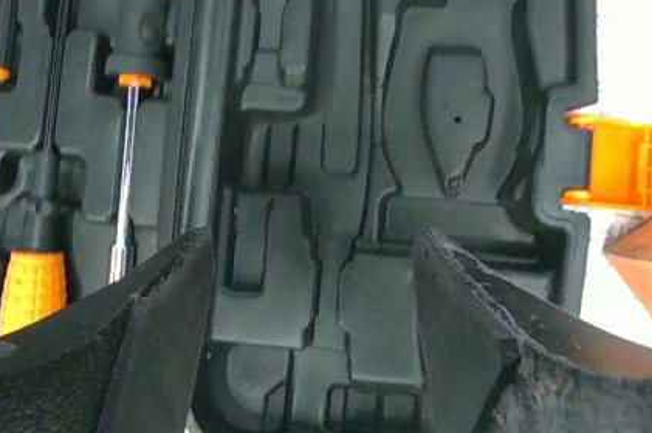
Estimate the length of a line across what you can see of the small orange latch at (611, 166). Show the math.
Real size ≈ 3.7 cm
Edge pixels: (608, 209), (615, 118)
Size in pixels = √((615 − 608)² + (209 − 118)²) = 91 px
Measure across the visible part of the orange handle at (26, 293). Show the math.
Real size ≈ 2.5 cm
Edge pixels: (1, 293), (66, 295)
Size in pixels = √((66 − 1)² + (295 − 293)²) = 65 px
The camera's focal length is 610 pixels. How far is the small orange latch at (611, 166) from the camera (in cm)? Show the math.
Depth = focal length × real size / size in pixels = 610 × 3.7 / 91 = 24.8 cm
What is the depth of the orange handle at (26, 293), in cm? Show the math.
Depth = focal length × real size / size in pixels = 610 × 2.5 / 65 = 23.5 cm
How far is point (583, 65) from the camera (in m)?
0.225
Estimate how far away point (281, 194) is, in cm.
24.3
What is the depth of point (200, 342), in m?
0.140
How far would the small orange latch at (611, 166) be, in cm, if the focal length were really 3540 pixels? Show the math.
Depth = focal length × real size / size in pixels = 3540 × 3.7 / 91 = 143.9 cm
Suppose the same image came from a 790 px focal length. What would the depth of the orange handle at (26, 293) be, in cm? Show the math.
Depth = focal length × real size / size in pixels = 790 × 2.5 / 65 = 30.4 cm
